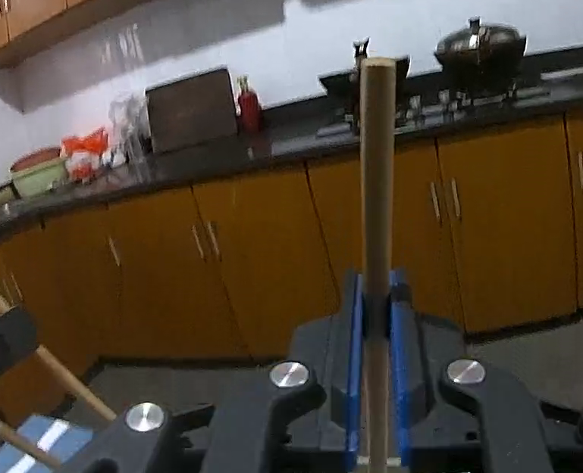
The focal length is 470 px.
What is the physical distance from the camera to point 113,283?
1718mm

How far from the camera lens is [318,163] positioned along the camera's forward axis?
1.334 metres

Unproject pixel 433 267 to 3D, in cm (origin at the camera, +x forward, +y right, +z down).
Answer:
(137.3, 42.7, 10.0)

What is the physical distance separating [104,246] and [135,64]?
2.890 feet

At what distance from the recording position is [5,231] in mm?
1542

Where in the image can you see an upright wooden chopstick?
(377,206)

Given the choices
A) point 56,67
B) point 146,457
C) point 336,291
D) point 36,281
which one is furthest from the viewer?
point 56,67

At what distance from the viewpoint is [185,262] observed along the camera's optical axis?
5.200 ft

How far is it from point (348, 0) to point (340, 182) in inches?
32.51

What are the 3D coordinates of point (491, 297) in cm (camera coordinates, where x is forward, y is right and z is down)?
(137.3, 62.3, 20.9)

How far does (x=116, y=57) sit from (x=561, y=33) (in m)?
1.977

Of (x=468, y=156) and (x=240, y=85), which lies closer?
(x=468, y=156)

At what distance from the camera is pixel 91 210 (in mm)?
1619

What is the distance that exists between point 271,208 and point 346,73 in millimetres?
484

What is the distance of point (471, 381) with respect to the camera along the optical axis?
0.075 m

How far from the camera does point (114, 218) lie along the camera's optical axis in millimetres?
1599

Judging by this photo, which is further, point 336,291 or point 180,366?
point 180,366

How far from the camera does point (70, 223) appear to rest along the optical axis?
167.4cm
